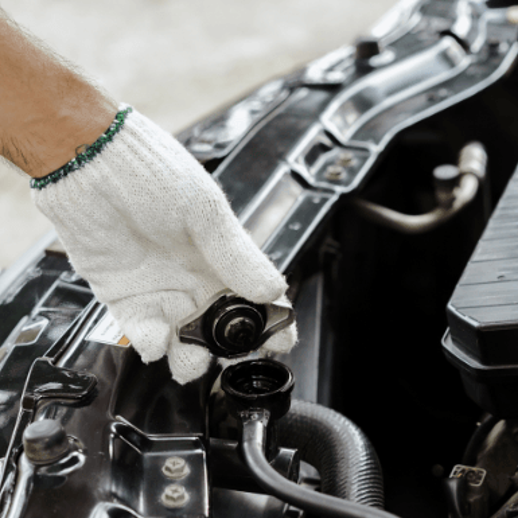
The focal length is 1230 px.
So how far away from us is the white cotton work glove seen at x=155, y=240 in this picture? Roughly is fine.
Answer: 0.70 meters.
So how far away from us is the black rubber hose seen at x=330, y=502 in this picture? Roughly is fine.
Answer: 0.60 meters.
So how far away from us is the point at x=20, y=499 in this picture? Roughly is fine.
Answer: 0.62 meters.
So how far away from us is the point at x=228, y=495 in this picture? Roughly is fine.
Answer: 0.73 meters.
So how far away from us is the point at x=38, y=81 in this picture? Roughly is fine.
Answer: 0.67 meters.
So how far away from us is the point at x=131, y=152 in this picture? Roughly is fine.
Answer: 0.67 meters.
